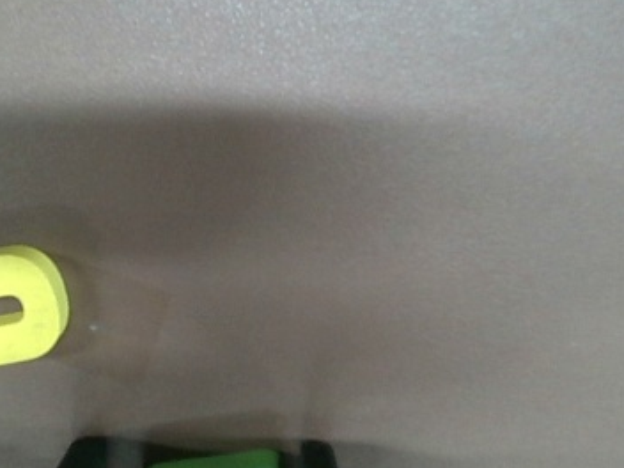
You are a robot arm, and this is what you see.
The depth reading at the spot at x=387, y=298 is 14.9 cm.
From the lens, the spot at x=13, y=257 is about 13.3 cm away.
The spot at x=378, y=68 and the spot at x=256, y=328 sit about 6.0 cm from each other.
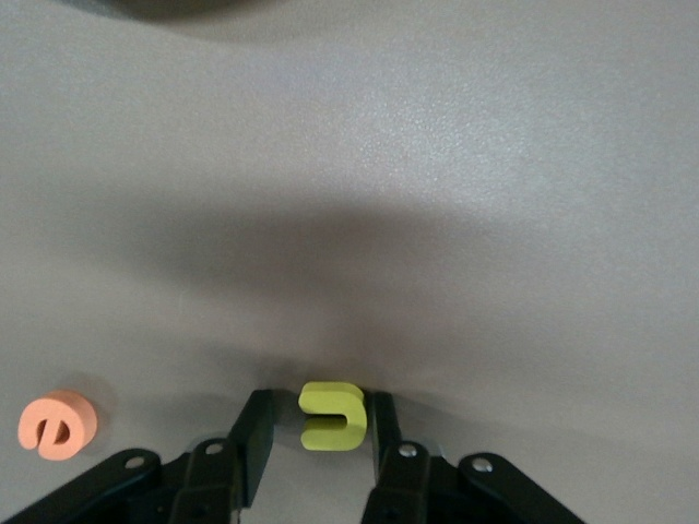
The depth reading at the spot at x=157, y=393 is 16.1 cm.
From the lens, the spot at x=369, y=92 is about 13.8 cm away.
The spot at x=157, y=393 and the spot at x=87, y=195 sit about 7.7 cm from each other.
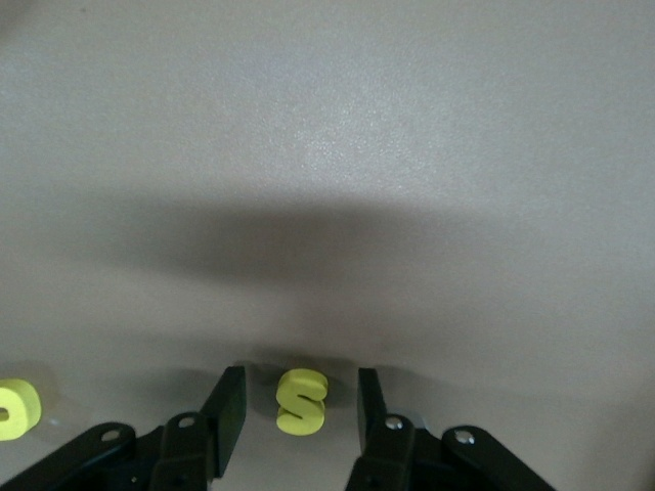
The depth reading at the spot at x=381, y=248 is 15.4 cm.
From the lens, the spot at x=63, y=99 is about 14.8 cm away.
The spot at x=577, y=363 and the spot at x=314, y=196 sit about 12.6 cm from each other.
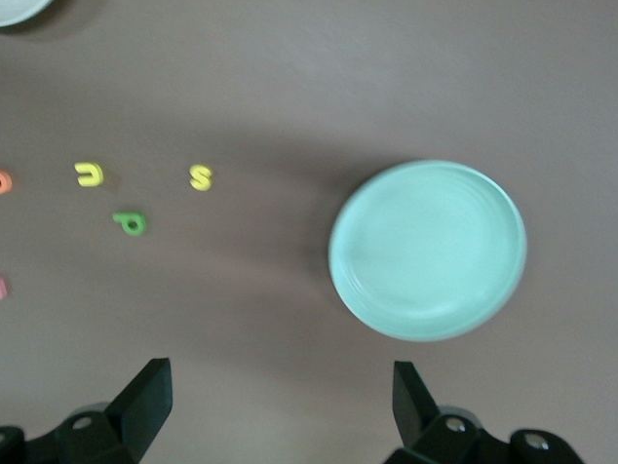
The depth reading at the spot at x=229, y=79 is 37.0 cm.
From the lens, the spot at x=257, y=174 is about 39.9 cm away.
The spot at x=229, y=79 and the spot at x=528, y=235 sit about 35.2 cm from each other.
